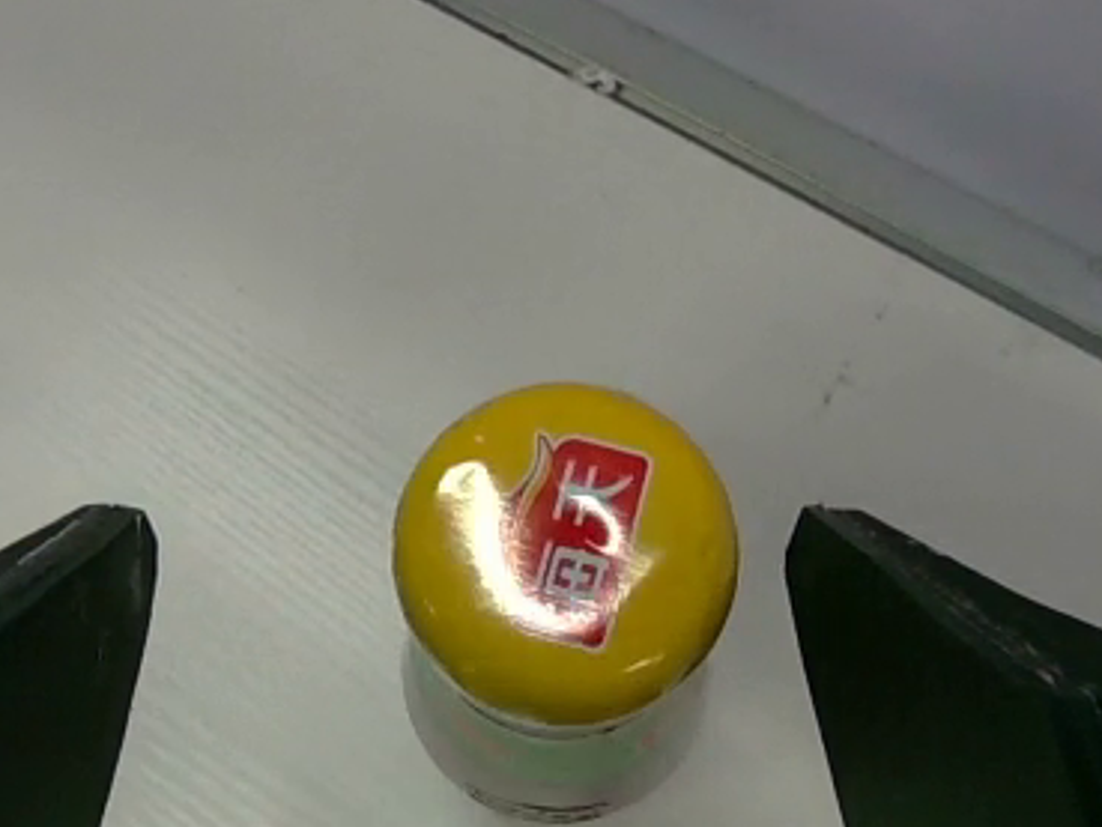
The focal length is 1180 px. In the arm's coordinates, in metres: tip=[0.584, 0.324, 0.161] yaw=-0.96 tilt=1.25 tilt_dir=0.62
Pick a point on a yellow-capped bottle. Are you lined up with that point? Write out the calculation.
Yellow-capped bottle: at (565, 523)
Spot straight below the gripper: (465, 533)
Error right in the image ~ 0.010 m
Error up in the image ~ -0.010 m
Image right, in the arm's axes = (cos(yaw), sin(yaw)) = (cos(-0.96), sin(-0.96)) = (0.574, -0.819)
Image up, in the arm's axes = (-sin(yaw), cos(yaw)) = (0.819, 0.574)
Move = error right * image right + error up * image up = 0.010 * (0.574, -0.819) + (-0.010) * (0.819, 0.574) = (-0.002, -0.014) m
Goal = tip + move = (0.584, 0.324) + (-0.002, -0.014) = (0.582, 0.310) m
Length of the move = sqrt((-0.002)**2 + (-0.014)**2) = 0.014 m
Lined up (within 0.02 m)? 0.014 < 0.02, so yes
